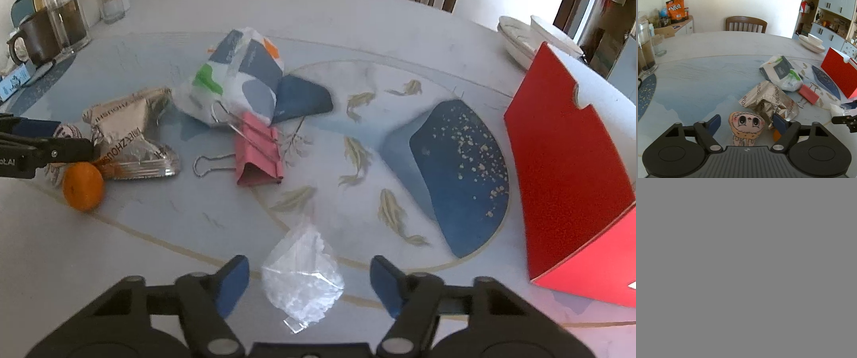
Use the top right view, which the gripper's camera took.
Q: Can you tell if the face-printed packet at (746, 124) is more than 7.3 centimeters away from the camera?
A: Yes
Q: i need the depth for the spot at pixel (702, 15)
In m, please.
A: 0.879 meters
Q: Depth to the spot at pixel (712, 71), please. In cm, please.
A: 26.5 centimeters
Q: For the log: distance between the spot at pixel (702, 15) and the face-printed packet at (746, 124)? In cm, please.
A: 121.5 centimeters
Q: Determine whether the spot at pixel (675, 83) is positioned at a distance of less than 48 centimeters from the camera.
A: Yes
